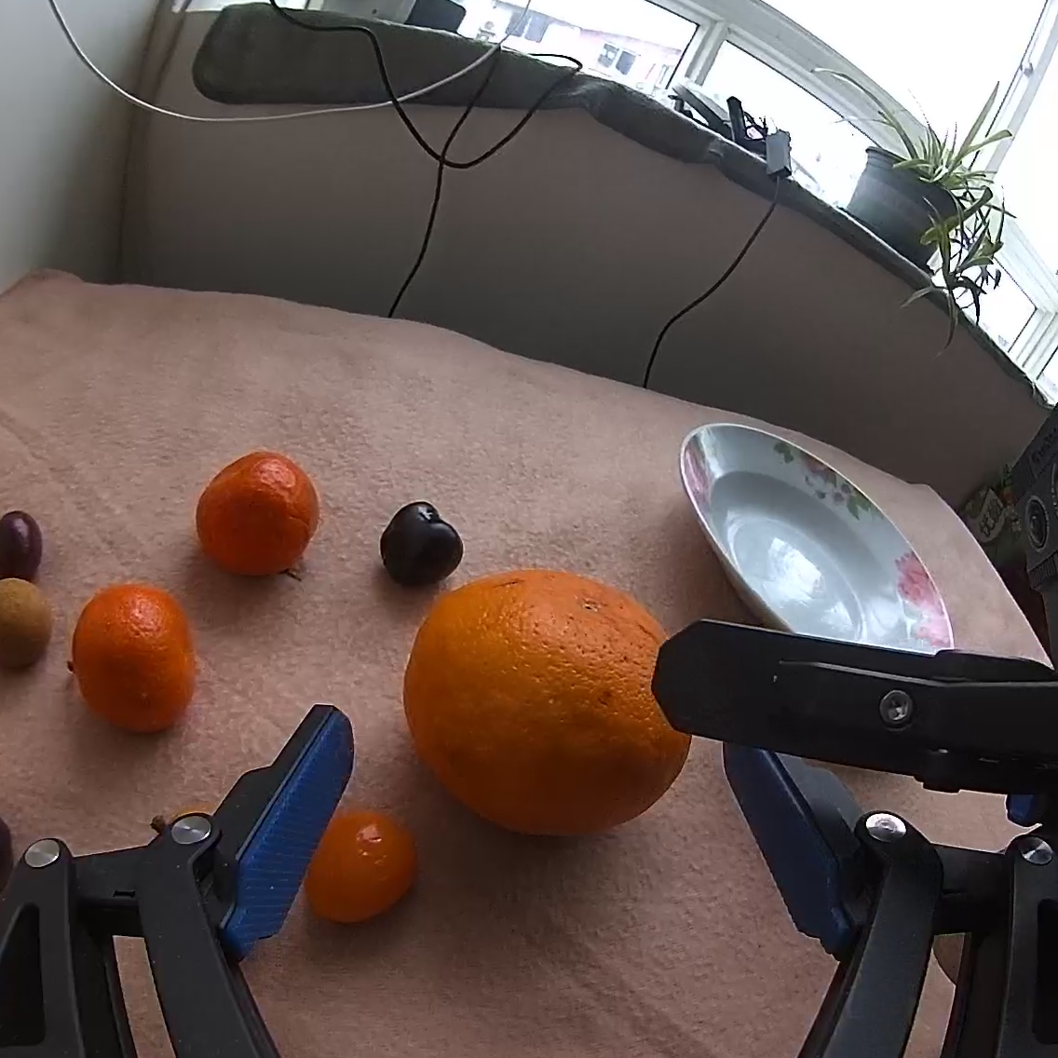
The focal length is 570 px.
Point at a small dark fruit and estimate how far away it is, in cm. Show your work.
Pixel: (418, 542)
Edges: (389, 573), (447, 521)
Size in pixels = sqrt((447 - 389)**2 + (573 - 521)**2) = 78 px
True size ~ 2.5 cm
Distance = focal length * true size / size in pixels = 570 * 2.5 / 78 = 18.3 cm
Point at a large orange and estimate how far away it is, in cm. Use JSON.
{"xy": [532, 711], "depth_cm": 10.9}
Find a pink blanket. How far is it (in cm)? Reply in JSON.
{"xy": [625, 988], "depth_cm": 11.5}
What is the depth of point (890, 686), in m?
0.065
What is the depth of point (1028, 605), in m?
0.664
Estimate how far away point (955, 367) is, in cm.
56.1
